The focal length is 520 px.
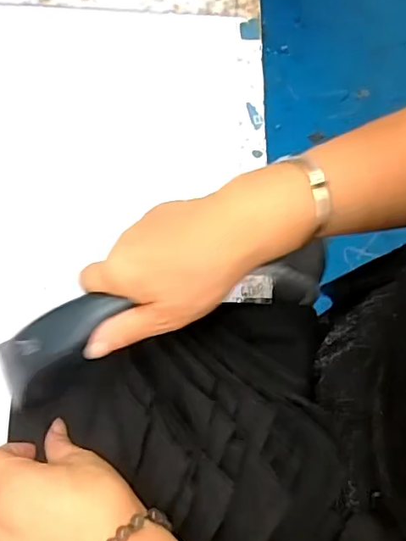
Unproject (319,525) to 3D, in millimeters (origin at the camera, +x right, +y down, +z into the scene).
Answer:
(68, 150, 325)

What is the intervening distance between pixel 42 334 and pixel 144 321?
0.253 ft

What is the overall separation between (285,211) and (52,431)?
0.243 m

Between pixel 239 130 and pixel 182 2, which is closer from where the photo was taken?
pixel 239 130

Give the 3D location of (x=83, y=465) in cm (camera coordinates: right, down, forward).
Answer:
(-8.0, 12.8, 34.5)

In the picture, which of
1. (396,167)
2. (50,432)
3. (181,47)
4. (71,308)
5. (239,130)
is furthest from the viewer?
(181,47)

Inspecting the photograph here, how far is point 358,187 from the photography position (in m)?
0.310

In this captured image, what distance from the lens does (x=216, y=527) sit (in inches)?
12.77

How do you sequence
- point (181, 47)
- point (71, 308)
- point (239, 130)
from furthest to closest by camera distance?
point (181, 47), point (239, 130), point (71, 308)

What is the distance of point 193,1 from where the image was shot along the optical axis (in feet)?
1.966

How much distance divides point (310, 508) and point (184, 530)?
77 mm

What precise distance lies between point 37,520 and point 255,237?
0.709 ft

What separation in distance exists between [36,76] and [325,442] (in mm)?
509

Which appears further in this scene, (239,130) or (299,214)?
(239,130)

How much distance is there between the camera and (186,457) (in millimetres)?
330

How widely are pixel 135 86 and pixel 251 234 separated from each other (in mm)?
367

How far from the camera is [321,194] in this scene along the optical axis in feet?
1.019

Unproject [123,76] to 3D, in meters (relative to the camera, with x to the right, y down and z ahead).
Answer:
(-0.097, -0.235, 0.604)

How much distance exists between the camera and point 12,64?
1.923 ft

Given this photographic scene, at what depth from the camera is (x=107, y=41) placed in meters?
0.593

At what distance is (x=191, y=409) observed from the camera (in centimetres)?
33.7

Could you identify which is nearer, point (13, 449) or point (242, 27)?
point (13, 449)

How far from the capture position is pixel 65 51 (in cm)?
59.2
